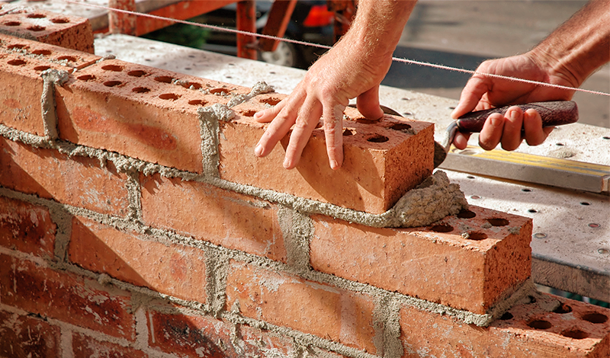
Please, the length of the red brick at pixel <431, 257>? ~0.208 m.
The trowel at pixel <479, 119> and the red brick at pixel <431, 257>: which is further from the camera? The trowel.
